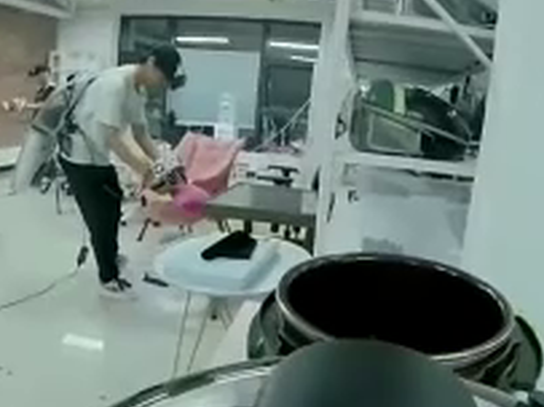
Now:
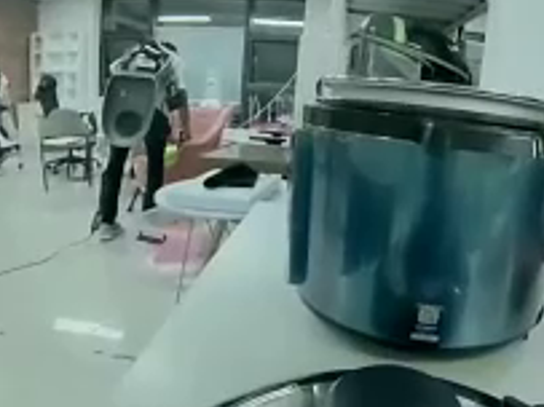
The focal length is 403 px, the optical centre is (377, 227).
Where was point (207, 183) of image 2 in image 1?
[206, 254]
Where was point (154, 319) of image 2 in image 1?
[157, 367]
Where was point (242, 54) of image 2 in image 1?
[257, 79]
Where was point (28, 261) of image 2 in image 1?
[37, 292]
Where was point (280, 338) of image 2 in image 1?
out of view
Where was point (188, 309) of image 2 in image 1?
out of view
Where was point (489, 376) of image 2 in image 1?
out of view
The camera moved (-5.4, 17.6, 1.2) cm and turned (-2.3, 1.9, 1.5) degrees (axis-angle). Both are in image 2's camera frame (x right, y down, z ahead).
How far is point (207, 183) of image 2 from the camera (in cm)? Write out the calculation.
In image 1: (206, 254)
Lens distortion: too large to triangulate
Depth by eye ~ 112.4 cm
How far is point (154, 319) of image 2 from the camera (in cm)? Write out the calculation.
In image 1: (157, 367)
Lens distortion: too large to triangulate
Depth by eye ~ 166.9 cm
